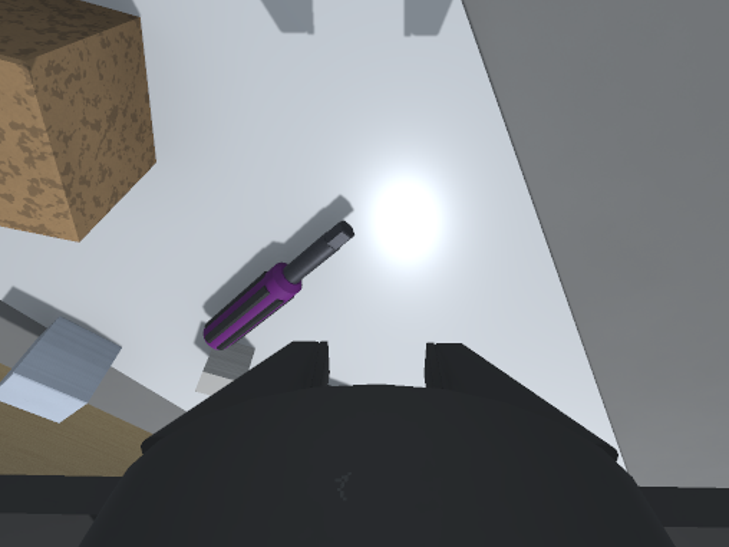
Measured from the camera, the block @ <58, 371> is 22.1 centimetres away.
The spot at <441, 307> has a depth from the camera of 21.4 centimetres.
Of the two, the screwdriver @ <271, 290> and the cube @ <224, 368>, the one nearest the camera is the screwdriver.
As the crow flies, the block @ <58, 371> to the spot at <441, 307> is 21.5 centimetres.
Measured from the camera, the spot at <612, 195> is 16.4 centimetres away.
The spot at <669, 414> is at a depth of 28.4 centimetres.
